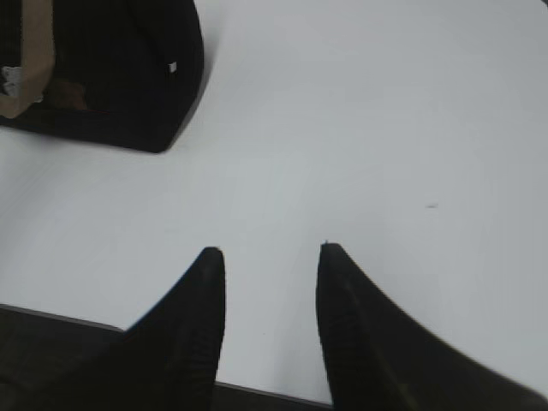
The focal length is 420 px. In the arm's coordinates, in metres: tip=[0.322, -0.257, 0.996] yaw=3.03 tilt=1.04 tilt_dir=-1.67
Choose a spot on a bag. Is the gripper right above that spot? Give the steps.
Bag: at (129, 76)
Where the gripper would land: (276, 399)
Offset right in the image ≈ -0.121 m
Offset up in the image ≈ 0.245 m
Image right, in the arm's axes = (cos(yaw), sin(yaw)) = (cos(3.03), sin(3.03)) = (-0.994, 0.111)
Image up, in the arm's axes = (-sin(yaw), cos(yaw)) = (-0.111, -0.994)
Move = offset right × image right + offset up × image up = -0.121 × (-0.994, 0.111) + 0.245 × (-0.111, -0.994) = (0.093, -0.257) m
Goal = tip + move = (0.322, -0.257) + (0.093, -0.257) = (0.415, -0.514) m
Length of the move = √(0.093² + (-0.257)²) = 0.273 m
Lined up (within 0.02 m)? 0.273 ≥ 0.02, so no
